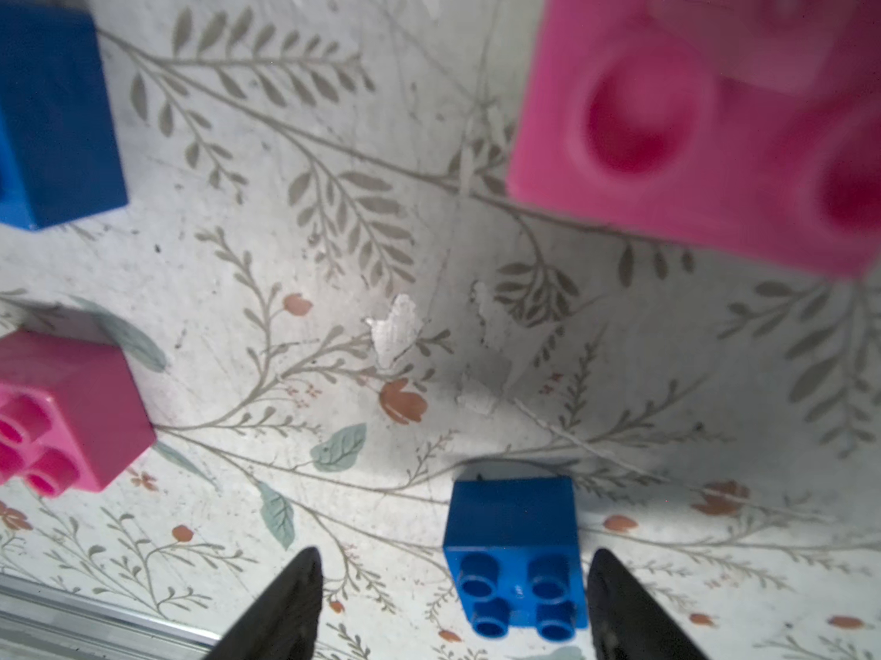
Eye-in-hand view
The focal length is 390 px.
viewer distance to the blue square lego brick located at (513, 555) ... 91mm.
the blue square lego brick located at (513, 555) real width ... 31mm.
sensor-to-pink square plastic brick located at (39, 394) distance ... 88mm.
